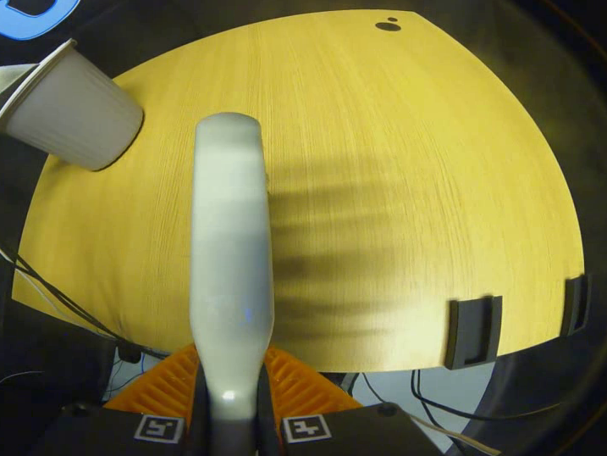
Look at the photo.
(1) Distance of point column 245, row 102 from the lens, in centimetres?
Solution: The camera is separated from point column 245, row 102 by 36.5 centimetres.
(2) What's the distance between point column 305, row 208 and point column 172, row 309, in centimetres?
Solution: The direct distance between point column 305, row 208 and point column 172, row 309 works out to 20.9 centimetres.
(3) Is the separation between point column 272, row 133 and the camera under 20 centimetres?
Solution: No
